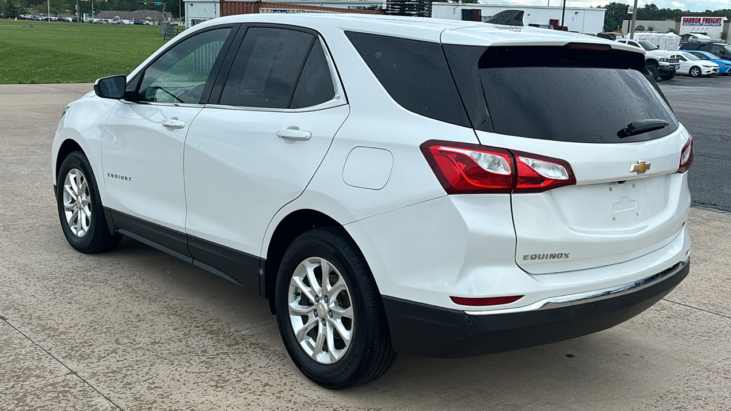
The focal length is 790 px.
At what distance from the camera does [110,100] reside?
5443 mm

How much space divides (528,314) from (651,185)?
962mm

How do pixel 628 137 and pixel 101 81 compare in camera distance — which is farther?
pixel 101 81

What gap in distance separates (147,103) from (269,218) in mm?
1594

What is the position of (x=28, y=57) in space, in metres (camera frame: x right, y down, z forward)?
(-14.09, -6.19, 33.24)

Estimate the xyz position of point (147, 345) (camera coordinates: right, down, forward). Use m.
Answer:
(-1.18, 0.76, 4.26)

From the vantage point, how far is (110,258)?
588 centimetres

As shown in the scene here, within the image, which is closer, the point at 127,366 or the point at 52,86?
the point at 127,366

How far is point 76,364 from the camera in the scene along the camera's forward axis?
13.0ft

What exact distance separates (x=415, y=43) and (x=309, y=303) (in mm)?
1330

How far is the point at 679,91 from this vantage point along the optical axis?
28.9m

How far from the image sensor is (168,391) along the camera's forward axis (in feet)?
12.1

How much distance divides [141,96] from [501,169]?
289 cm

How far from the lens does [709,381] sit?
158 inches

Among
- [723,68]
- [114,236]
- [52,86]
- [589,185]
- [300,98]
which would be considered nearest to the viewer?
[589,185]

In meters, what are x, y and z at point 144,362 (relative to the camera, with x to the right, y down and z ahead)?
(-1.13, 0.80, 4.03)

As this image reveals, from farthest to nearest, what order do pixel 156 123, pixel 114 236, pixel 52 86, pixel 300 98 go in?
pixel 52 86 > pixel 114 236 > pixel 156 123 > pixel 300 98

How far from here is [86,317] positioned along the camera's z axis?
15.2 ft

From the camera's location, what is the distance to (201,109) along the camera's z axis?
14.8ft

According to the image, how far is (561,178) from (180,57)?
2775 mm

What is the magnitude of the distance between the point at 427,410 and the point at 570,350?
117 centimetres

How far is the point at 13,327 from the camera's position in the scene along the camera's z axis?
4.42 metres

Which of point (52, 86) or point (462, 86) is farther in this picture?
point (52, 86)
